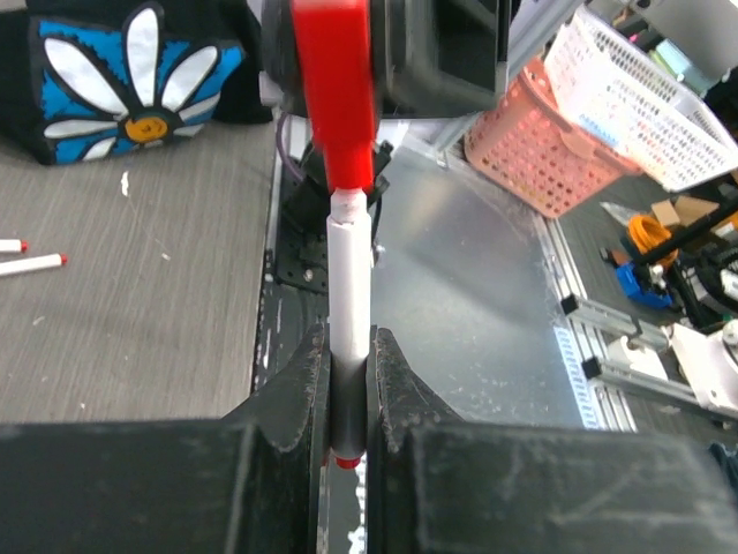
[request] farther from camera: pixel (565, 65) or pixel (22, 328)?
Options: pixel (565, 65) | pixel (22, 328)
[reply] pixel (565, 65)
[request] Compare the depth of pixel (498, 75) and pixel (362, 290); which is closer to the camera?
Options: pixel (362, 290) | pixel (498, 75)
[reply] pixel (362, 290)
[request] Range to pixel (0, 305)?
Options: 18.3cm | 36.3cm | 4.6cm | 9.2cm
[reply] 36.3cm
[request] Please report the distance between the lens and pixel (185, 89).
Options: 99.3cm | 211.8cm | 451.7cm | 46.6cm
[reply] 46.6cm
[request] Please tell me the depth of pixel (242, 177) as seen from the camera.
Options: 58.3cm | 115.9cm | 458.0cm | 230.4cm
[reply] 58.3cm
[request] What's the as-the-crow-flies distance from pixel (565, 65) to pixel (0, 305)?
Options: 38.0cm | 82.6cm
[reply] 82.6cm
